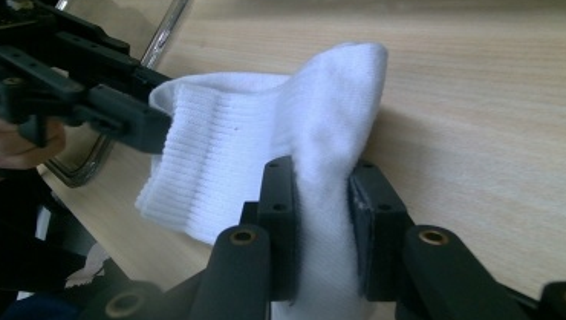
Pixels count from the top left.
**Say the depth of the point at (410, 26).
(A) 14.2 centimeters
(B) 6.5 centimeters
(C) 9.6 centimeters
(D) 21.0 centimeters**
(A)

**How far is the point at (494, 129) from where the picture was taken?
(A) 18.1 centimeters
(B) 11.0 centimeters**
(B)

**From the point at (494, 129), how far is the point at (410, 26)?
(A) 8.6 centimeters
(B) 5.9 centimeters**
(B)

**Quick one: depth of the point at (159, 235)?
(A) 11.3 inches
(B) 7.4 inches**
(B)

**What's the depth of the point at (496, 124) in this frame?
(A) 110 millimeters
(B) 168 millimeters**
(A)

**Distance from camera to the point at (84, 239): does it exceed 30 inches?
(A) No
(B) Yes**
(B)

